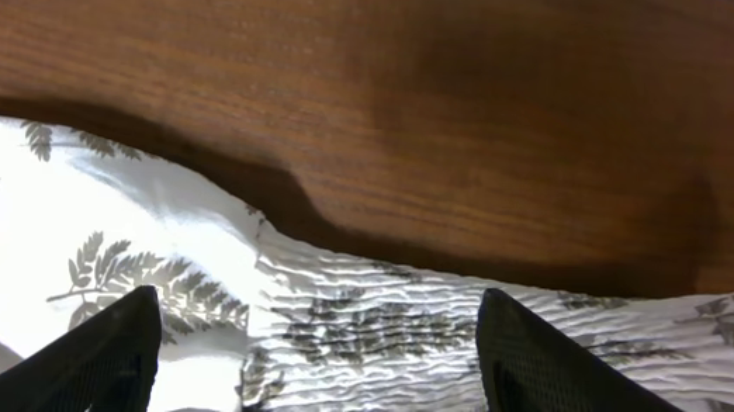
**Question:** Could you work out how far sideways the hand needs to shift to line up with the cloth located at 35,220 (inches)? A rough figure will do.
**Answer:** It comes to 5 inches to the left.

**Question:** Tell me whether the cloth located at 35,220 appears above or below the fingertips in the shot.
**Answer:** The cloth located at 35,220 appears above the fingertips in the shot.

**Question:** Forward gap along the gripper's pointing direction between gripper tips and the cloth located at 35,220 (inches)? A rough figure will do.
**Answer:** About 4 inches, forward only.

